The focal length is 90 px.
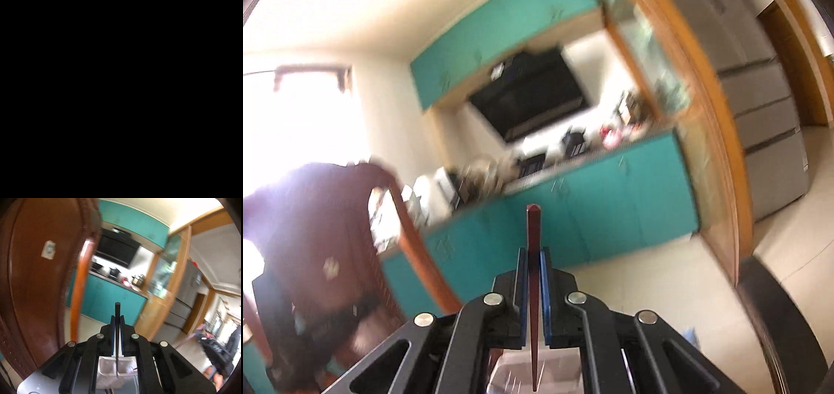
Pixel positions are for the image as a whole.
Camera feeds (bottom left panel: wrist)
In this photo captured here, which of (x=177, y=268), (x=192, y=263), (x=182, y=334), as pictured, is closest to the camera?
(x=177, y=268)

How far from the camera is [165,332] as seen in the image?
152.2 centimetres

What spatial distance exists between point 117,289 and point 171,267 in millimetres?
923

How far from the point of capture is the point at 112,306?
1531 millimetres

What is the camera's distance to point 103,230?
1414 millimetres

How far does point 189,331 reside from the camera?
9.922ft

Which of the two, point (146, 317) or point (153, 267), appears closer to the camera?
point (146, 317)

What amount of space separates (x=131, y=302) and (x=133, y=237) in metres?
1.313

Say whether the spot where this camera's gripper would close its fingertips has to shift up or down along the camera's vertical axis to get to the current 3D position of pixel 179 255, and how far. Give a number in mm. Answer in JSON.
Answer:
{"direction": "up", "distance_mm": 589}

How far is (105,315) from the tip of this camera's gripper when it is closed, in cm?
147.5

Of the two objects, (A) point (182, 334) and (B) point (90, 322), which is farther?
(A) point (182, 334)

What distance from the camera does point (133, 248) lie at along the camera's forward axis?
1.574 m

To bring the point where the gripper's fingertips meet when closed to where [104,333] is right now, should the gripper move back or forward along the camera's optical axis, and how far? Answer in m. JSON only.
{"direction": "back", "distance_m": 0.043}

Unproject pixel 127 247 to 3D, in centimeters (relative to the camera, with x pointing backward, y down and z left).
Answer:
(-158.3, -90.6, -21.5)

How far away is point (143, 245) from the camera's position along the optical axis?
1775 millimetres

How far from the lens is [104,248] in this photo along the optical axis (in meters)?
1.666

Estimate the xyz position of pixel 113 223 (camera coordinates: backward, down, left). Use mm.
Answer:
(-1344, -1349, 50)

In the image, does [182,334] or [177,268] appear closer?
[177,268]

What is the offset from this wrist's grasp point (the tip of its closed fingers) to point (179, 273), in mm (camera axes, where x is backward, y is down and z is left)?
(-797, -308, -778)

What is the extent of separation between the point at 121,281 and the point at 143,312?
780 millimetres

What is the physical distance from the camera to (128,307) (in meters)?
1.558

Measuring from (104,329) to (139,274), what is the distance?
1.903 metres

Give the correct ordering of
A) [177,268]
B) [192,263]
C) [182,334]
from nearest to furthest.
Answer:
[177,268]
[192,263]
[182,334]

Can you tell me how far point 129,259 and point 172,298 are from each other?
1.179 m

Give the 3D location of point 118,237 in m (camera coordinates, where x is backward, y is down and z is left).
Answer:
(-1.477, -1.068, -0.034)

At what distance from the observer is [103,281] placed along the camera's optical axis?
1.439 metres

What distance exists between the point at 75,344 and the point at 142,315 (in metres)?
1.572
